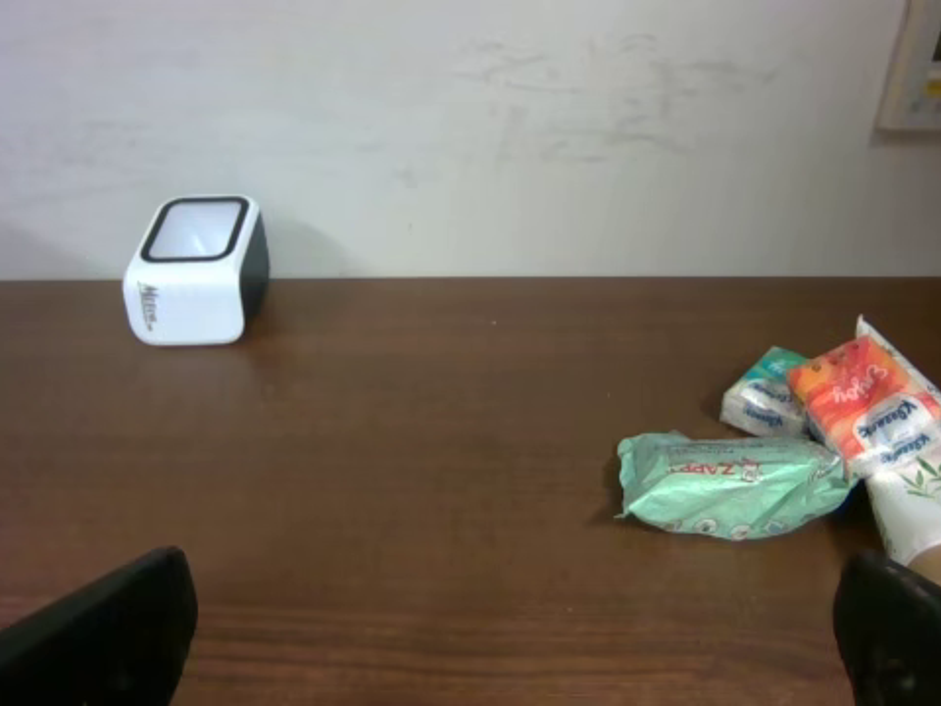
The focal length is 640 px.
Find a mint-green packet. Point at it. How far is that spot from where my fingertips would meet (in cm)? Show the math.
Where the fingertips would meet: at (504, 584), depth ≈ 9.5 cm
Mint-green packet: at (736, 489), depth ≈ 31.4 cm
Ahead = object depth − fingertip depth = 31.4 − 9.5 = 21.9 cm
Right of the fingertips ≈ 11.4 cm
Down from the fingertips ≈ 3.4 cm
Straight-line distance = √(ahead² + right² + down²) = √(21.9² + 11.4² + 3.4²) = 24.9 cm
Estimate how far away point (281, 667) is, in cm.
26.8
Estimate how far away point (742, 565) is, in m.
0.316
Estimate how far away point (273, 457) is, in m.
0.390
